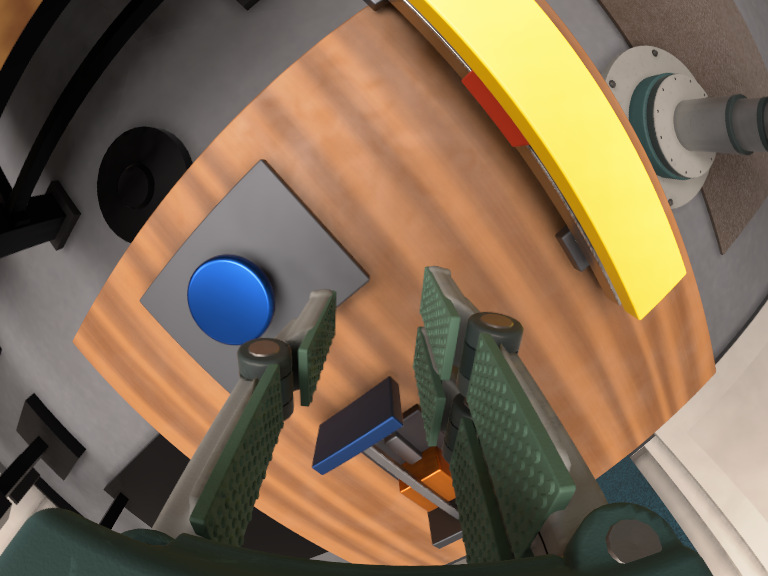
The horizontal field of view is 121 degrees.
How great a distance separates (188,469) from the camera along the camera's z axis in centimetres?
7.4

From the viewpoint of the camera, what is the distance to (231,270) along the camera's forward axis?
0.25 m

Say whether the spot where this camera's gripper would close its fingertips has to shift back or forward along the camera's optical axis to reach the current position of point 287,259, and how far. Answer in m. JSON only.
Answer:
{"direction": "forward", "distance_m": 0.108}

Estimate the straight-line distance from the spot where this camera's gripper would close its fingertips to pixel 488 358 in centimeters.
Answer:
8.1

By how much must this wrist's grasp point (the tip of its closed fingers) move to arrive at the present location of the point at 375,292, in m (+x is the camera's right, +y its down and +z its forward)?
(-0.003, -0.019, 0.131)

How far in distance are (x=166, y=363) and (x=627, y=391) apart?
0.52m

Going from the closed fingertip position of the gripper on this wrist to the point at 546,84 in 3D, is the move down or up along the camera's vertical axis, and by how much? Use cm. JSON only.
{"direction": "up", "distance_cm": 13.1}

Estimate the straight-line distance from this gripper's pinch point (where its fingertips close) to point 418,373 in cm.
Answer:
3.3

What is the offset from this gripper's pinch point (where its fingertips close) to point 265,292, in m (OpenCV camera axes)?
(-0.084, -0.019, 0.085)

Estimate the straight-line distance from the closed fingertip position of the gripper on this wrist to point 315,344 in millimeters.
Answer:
42

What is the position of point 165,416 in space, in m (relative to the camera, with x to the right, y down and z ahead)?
(-0.248, 0.146, 0.345)

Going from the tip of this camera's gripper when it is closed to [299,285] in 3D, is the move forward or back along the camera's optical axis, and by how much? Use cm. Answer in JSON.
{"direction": "forward", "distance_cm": 11.5}

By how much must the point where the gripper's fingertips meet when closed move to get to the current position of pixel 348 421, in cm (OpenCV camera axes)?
(-2.7, 9.3, 12.5)

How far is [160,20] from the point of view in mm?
760

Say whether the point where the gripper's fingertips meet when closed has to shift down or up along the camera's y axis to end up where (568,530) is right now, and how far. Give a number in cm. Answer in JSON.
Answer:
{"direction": "down", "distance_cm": 2.0}

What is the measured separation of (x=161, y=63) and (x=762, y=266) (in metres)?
2.58

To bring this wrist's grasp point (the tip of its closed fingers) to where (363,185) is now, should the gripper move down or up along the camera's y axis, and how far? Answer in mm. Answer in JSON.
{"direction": "up", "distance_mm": 103}

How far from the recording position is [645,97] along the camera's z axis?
0.77m

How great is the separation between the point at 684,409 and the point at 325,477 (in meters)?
1.63

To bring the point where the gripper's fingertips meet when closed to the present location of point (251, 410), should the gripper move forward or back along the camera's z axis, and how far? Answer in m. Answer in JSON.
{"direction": "back", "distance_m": 0.083}
